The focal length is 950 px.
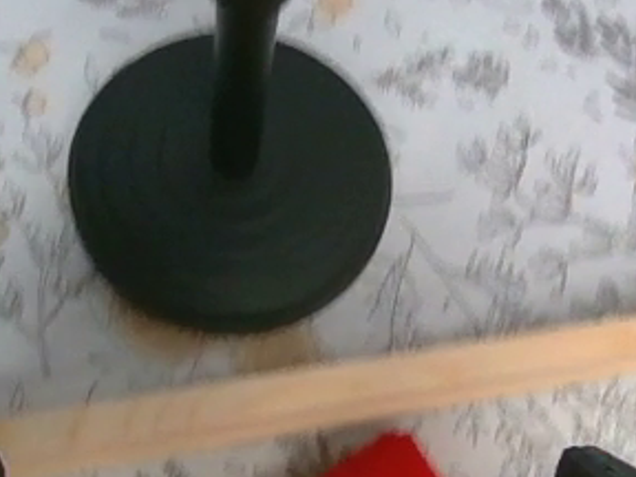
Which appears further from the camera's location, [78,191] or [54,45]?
[54,45]

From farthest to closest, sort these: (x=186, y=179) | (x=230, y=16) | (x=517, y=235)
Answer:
(x=517, y=235)
(x=186, y=179)
(x=230, y=16)

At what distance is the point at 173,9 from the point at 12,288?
0.402 ft

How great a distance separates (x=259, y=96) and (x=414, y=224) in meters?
0.091

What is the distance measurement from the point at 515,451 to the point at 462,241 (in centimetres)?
7.7

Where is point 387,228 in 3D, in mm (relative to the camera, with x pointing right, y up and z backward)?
(25, 3, -342)

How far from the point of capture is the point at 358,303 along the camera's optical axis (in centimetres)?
33.0

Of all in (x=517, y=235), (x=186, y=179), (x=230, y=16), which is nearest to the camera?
(x=230, y=16)

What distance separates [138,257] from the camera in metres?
0.311

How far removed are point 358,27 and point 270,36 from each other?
131 millimetres

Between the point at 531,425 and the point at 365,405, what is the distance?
77 millimetres

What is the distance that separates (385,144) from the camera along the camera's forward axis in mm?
339

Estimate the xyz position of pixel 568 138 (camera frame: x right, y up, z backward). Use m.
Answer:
(0.094, 0.037, -0.365)

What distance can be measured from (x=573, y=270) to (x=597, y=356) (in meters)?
0.063

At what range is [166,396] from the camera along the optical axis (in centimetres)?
26.5

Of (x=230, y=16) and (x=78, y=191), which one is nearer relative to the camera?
(x=230, y=16)

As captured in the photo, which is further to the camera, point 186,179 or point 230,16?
point 186,179

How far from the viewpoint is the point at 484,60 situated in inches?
14.69

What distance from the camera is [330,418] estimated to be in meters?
0.273

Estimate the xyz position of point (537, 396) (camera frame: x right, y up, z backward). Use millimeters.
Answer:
(76, -55, -325)

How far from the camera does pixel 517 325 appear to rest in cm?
33.4

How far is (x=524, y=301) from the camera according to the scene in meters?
0.338

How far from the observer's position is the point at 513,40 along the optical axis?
14.90 inches
